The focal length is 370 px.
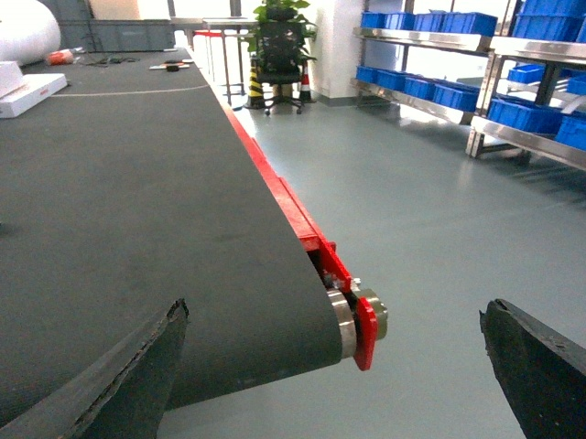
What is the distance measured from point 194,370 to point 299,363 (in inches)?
4.40

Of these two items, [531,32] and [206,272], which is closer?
[206,272]

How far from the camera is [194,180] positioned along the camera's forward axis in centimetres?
72.4

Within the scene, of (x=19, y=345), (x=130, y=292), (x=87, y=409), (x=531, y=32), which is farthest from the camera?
(x=531, y=32)

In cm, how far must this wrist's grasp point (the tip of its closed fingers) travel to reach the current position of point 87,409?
6.0

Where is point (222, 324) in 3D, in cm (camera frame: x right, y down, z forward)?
(-8.2, 10.4, 39.6)

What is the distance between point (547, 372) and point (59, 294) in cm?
49.0

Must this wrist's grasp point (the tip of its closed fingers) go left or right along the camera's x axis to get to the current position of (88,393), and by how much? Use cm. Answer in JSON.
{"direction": "left", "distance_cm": 4.7}

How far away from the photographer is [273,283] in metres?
0.450

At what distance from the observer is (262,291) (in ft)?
1.443

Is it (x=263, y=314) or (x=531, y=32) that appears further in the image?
(x=531, y=32)

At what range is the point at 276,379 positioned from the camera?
0.402 m

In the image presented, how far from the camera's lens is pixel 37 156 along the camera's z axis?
83.0 cm

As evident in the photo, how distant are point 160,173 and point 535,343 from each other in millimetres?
767

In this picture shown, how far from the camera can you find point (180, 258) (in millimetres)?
494

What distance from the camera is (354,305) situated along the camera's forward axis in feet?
1.486

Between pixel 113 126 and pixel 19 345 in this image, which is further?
pixel 113 126

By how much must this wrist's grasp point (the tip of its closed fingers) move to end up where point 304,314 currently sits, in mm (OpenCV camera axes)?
(-3, 75, 314)

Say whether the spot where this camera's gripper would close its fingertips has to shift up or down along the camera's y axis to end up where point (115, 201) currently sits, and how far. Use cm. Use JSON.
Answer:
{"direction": "up", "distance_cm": 6.9}

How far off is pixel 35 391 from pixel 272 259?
280 mm

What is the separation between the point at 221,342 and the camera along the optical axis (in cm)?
38.2

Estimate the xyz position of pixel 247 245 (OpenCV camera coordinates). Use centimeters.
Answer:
(-7.3, 2.5, 52.2)

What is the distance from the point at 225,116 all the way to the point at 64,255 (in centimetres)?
74.3

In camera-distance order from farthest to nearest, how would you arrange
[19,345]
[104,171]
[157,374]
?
[104,171], [19,345], [157,374]

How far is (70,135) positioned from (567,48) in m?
2.674

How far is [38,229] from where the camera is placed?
0.558 metres

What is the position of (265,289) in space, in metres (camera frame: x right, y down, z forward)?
(-0.041, 0.074, 0.441)
